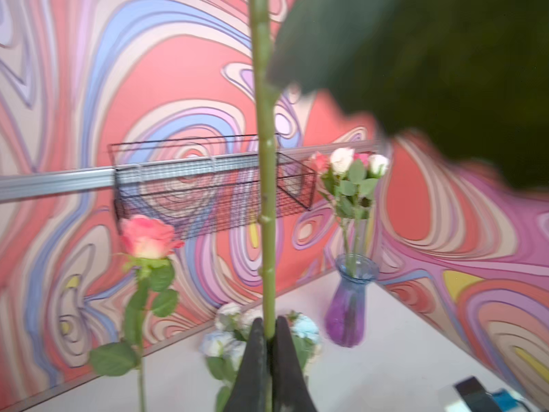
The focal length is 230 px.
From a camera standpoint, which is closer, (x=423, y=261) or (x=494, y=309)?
(x=494, y=309)

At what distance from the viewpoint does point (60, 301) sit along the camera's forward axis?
48.5 cm

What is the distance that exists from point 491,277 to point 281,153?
61.7 cm

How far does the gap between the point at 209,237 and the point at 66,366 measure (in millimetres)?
431

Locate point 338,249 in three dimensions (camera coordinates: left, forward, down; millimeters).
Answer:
(-253, 935, 161)

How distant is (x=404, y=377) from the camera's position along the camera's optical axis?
0.58 m

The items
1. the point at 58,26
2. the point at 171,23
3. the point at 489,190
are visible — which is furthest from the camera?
the point at 489,190

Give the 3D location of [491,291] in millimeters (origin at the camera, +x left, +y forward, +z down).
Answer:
(-561, 624, 206)

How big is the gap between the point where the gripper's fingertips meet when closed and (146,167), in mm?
451

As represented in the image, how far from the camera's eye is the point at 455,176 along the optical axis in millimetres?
644

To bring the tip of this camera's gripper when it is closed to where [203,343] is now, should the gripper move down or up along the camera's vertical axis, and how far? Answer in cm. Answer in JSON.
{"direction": "down", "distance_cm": 26.8}

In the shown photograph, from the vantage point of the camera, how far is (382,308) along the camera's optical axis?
29.91 inches

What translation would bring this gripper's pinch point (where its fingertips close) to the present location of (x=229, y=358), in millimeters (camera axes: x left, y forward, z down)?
(100, 439, 280)

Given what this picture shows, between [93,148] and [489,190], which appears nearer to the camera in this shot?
[93,148]

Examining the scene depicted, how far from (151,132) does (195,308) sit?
476 millimetres

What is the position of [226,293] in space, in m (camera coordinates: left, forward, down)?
(0.151, 0.718, 0.256)

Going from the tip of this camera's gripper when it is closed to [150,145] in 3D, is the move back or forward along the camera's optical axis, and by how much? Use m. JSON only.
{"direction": "forward", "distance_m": 0.386}

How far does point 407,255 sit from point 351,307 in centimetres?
33.9

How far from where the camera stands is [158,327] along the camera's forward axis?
62.7 centimetres

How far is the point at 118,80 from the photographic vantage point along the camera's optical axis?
418mm

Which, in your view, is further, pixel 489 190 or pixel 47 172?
pixel 489 190

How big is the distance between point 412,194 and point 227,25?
685 mm

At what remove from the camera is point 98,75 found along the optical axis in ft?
1.31

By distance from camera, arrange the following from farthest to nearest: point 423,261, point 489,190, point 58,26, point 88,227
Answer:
point 423,261, point 489,190, point 88,227, point 58,26

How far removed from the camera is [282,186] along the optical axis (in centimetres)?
69.7

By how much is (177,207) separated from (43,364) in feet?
1.45

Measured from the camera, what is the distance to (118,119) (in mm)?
438
